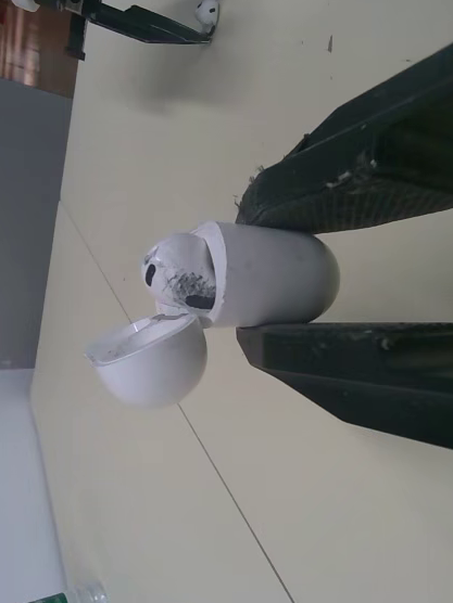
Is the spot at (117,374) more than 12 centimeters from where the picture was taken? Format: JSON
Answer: {"estimate": false}
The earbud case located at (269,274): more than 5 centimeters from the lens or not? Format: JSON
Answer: {"estimate": true}
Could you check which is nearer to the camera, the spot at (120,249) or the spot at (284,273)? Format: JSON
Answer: {"estimate": "spot at (284,273)"}
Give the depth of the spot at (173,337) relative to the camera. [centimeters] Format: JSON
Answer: {"estimate_cm": 7.2}
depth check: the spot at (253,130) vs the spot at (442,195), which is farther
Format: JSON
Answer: {"estimate": "spot at (253,130)"}
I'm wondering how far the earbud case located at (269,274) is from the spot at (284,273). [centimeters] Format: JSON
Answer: {"estimate_cm": 0.3}
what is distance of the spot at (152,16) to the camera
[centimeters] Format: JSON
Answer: {"estimate_cm": 26.6}
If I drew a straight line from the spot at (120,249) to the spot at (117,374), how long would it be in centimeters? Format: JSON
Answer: {"estimate_cm": 34.2}
